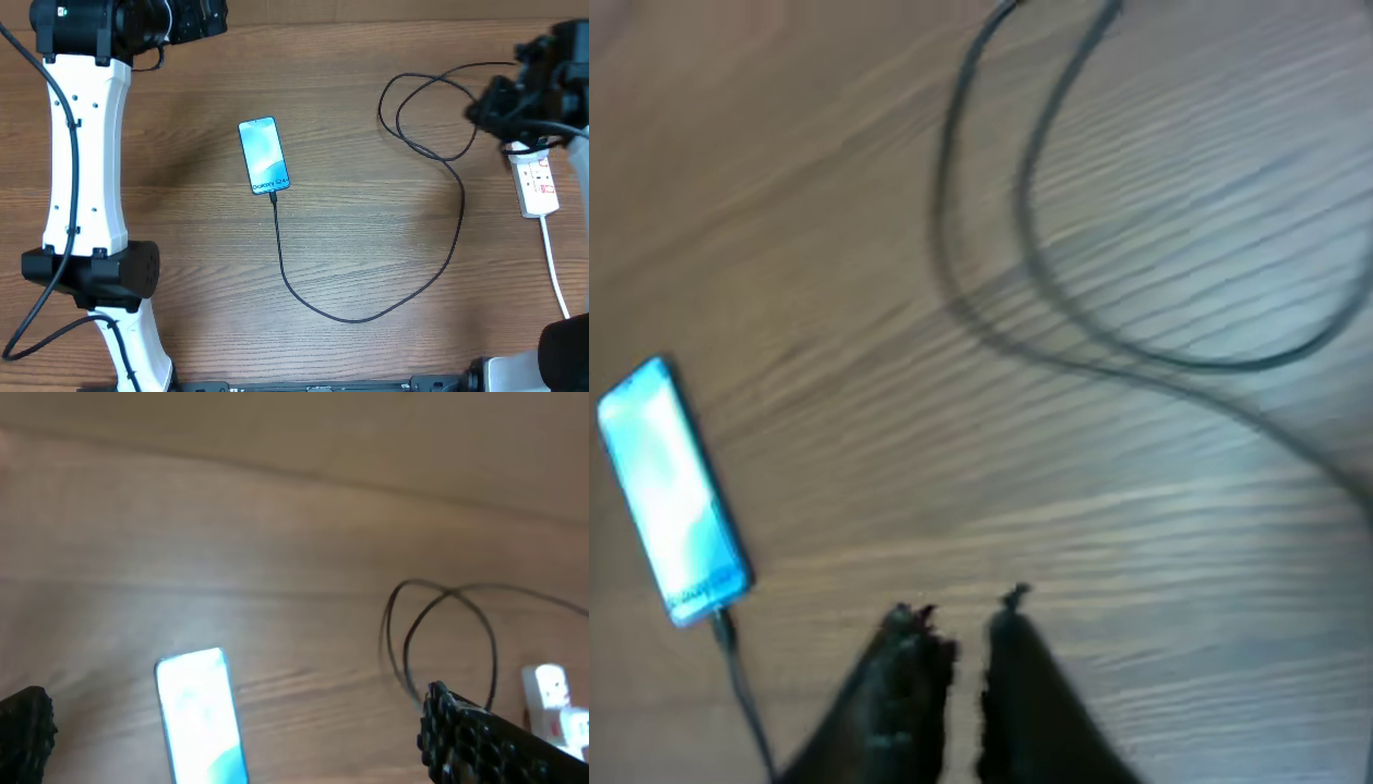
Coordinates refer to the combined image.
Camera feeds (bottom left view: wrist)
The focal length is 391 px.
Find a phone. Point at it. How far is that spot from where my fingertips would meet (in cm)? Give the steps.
Where the fingertips would meet: at (237, 706), depth ≈ 9.5 cm
Phone: at (202, 719), depth ≈ 40.2 cm
Ahead = object depth - fingertip depth = 40.2 - 9.5 = 30.7 cm
Right of the fingertips ≈ -3.9 cm
Down from the fingertips ≈ 12.2 cm
Distance = √(ahead² + right² + down²) = √(30.7² + (-3.9)² + 12.2²) = 33.3 cm
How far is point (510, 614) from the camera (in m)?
0.597
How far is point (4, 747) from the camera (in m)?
0.078
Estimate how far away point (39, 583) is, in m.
0.390
